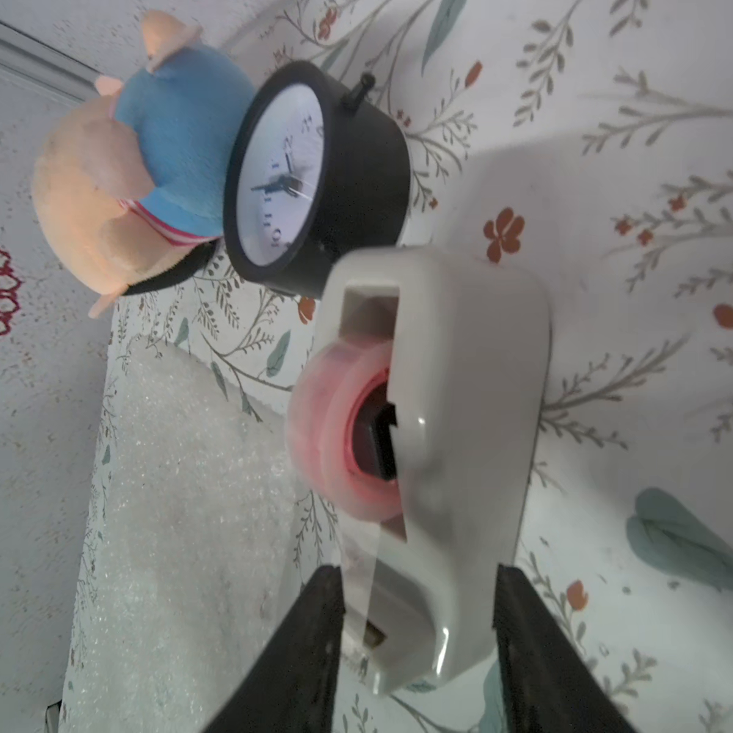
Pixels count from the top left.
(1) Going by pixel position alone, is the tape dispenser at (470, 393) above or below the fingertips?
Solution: Above
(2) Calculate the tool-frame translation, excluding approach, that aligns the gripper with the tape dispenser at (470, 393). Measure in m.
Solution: 0.01 m to the right; 0.03 m up
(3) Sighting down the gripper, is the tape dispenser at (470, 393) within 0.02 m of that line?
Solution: No
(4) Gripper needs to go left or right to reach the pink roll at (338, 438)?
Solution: Left
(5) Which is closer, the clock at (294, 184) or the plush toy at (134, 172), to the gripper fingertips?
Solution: The clock
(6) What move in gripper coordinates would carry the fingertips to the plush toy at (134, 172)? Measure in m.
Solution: 0.13 m to the left; 0.08 m up; 0.13 m forward
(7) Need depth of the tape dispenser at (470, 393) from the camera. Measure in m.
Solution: Approximately 0.11 m
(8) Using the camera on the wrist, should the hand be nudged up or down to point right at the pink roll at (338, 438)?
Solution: Up
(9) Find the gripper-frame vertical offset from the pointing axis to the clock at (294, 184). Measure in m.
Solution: 0.07 m up
